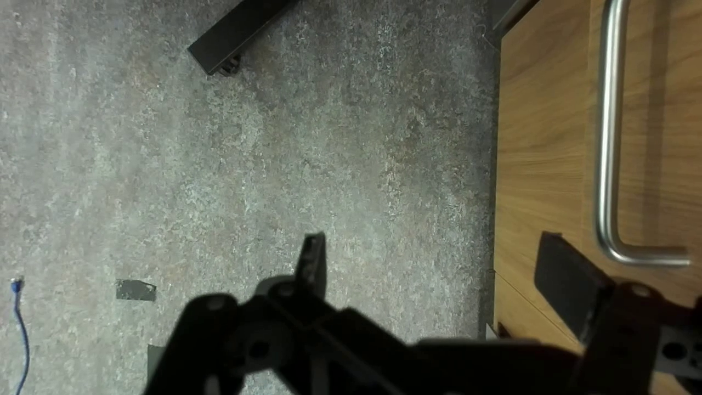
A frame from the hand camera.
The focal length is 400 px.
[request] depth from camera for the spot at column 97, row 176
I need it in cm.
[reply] Roughly 96.1 cm from the viewpoint.
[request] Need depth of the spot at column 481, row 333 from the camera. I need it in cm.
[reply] Estimated at 91.5 cm.
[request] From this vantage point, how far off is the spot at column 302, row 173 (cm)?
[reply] About 92.4 cm from the camera.
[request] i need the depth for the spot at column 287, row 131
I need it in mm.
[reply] 920 mm from the camera.
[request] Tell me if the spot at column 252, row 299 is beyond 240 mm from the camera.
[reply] No.
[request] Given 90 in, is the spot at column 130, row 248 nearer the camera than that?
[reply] Yes.
